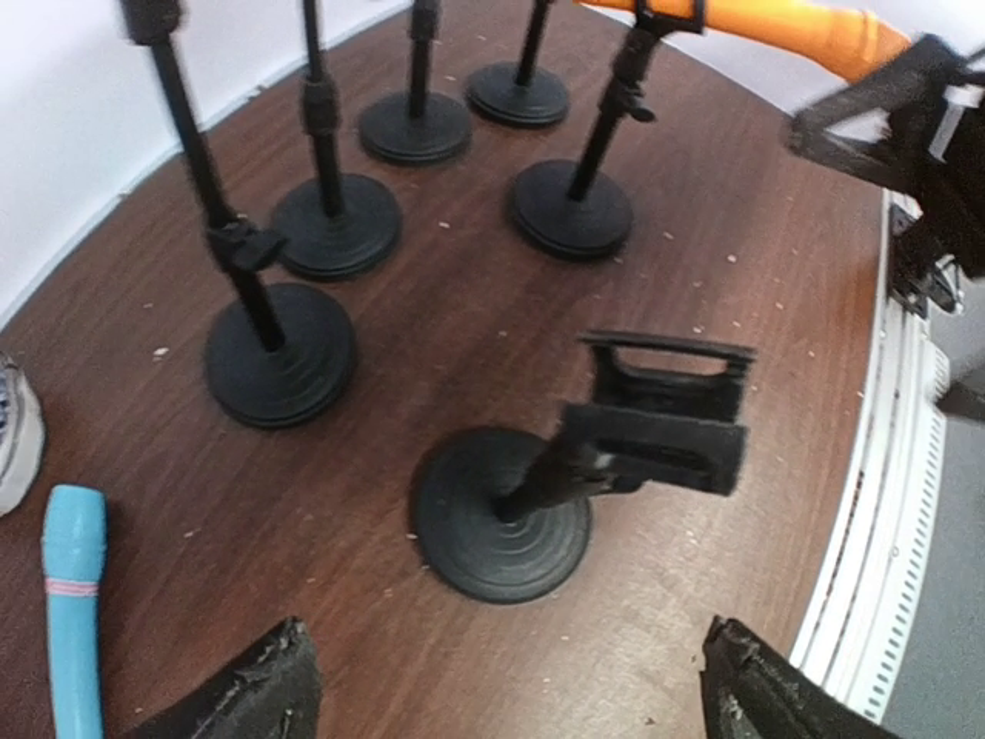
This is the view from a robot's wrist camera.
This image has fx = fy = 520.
Q: Pulling a string tight with the blue microphone at <73, 542> as the anchor and the orange microphone at <850, 42> as the far end, which way does it stretch in the image, left or right?
A: Right
Q: If a pointer landed on the blue microphone at <73, 542> when it was meant for the orange microphone at <850, 42>, which direction would correct it, left or right?
A: Right
